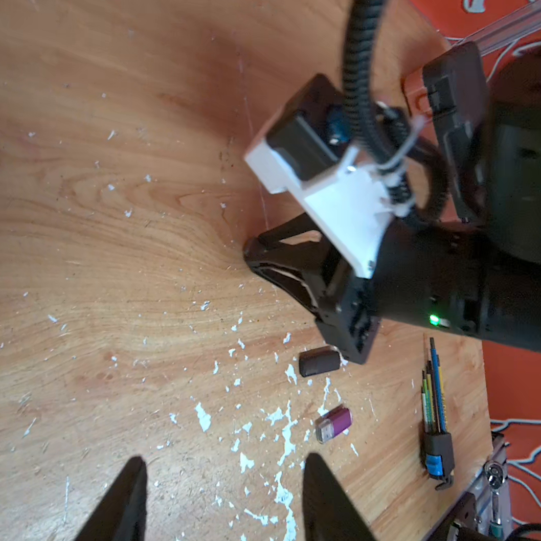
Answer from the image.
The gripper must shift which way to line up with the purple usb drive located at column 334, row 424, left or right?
right
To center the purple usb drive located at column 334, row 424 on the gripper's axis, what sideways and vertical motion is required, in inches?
right: 4.1, down: 6.9
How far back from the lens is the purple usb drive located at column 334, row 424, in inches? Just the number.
12.9
